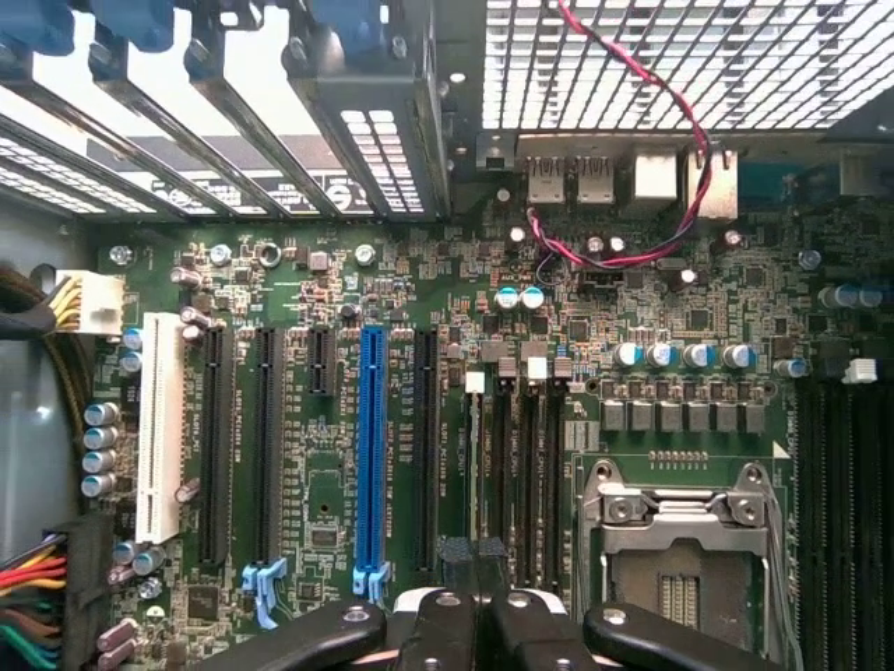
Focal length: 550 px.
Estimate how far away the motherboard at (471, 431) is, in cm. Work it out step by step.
Real size ~ 27.0 cm
Endpoints: (114, 438), (802, 425)
Size in the image = sqrt((802 - 114)**2 + (438 - 425)**2) = 688 px
Distance from the camera = focal length * real size / size in the image = 550 * 27.0 / 688 = 21.6 cm
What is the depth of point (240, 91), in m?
0.118
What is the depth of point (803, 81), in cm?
14.7
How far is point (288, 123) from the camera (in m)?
0.135
